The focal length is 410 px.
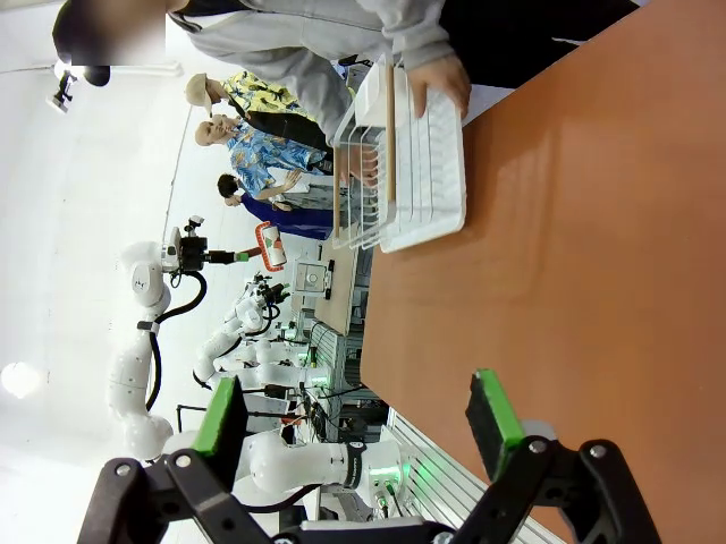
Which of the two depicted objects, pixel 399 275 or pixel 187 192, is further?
pixel 187 192

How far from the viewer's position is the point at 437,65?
58.9cm

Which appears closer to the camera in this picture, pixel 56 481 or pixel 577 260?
pixel 577 260

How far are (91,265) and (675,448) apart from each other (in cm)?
404.1

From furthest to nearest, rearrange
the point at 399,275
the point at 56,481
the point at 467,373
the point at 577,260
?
the point at 56,481, the point at 399,275, the point at 467,373, the point at 577,260

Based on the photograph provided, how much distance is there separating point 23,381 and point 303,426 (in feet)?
9.970

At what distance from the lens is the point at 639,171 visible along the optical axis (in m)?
0.348

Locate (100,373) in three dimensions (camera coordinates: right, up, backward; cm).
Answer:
(-245.7, -87.2, -321.8)

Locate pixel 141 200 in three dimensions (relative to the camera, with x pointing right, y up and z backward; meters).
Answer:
(-2.033, 0.732, -3.330)

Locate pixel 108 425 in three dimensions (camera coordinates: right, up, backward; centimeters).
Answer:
(-243.9, -139.1, -322.1)

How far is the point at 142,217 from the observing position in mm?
3341

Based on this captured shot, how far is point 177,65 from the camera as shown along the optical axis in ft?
10.765

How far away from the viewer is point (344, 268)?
217.0 centimetres

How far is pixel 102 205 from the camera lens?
10.541ft

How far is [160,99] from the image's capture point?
3.349 meters

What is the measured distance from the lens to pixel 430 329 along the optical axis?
0.851m

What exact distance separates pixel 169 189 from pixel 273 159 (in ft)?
6.100

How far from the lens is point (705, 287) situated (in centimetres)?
26.2

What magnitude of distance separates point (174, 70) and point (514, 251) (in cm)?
394.0

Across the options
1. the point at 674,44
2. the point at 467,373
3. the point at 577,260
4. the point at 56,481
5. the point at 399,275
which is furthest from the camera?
the point at 56,481

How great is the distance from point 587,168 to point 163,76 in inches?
161.99

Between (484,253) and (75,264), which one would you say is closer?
(484,253)

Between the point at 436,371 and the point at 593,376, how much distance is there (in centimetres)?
42.4
